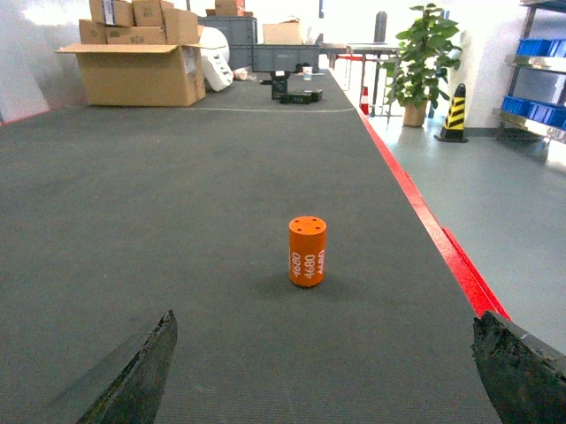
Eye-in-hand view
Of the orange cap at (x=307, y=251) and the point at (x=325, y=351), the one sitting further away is the orange cap at (x=307, y=251).
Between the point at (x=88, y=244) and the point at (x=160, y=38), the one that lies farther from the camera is the point at (x=160, y=38).
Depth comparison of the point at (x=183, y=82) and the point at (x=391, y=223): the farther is the point at (x=183, y=82).
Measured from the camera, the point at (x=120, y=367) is 2.9 inches away.
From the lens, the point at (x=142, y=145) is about 40.2 inches away.
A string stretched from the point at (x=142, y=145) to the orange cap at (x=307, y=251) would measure 31.1 inches.
